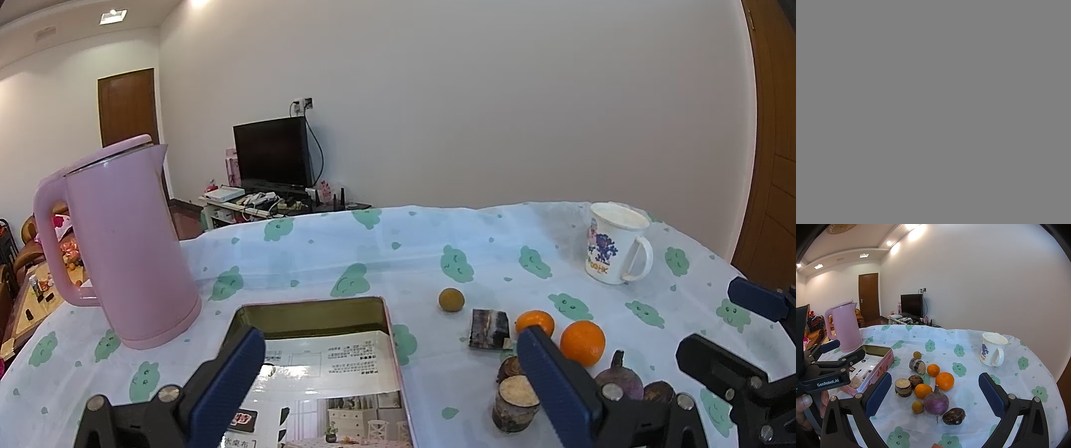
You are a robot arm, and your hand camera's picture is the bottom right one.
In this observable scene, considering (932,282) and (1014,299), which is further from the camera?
(932,282)

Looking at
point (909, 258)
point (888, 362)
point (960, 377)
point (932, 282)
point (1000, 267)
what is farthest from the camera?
point (909, 258)

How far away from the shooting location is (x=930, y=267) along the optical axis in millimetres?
1504

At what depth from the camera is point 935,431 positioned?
0.148m

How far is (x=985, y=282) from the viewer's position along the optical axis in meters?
1.015

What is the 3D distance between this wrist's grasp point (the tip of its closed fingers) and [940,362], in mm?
224

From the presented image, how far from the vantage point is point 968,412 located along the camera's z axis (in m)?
0.185

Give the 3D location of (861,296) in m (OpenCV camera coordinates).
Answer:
(-2.870, -1.803, 3.103)

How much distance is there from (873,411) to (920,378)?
204mm

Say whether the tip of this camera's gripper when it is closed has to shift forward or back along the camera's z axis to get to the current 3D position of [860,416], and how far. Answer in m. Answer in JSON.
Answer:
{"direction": "back", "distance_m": 0.088}

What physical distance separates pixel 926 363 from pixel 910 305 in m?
1.903

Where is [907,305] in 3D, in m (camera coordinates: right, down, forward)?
(-0.587, -0.782, 2.063)

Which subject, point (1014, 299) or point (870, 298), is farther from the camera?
point (870, 298)

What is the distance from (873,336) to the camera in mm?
480

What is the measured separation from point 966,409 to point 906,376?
18.4 cm

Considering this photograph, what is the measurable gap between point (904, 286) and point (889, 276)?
1.080m

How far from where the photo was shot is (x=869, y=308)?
11.562ft

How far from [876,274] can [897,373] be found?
465.0 cm

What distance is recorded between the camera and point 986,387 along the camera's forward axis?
0.087 meters

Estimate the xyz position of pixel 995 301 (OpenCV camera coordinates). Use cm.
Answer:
(70.6, -47.4, 101.7)

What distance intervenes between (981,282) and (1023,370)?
118.0 centimetres

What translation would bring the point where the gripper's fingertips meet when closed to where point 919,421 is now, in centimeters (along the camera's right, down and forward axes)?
(-3.1, 12.0, 3.9)

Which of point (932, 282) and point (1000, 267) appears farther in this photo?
point (932, 282)

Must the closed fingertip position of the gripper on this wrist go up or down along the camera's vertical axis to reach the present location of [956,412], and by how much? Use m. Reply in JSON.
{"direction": "down", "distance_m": 0.093}

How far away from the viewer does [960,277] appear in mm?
1215

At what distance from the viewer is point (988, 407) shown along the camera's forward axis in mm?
188

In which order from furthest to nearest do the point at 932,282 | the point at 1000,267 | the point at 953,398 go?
1. the point at 932,282
2. the point at 1000,267
3. the point at 953,398
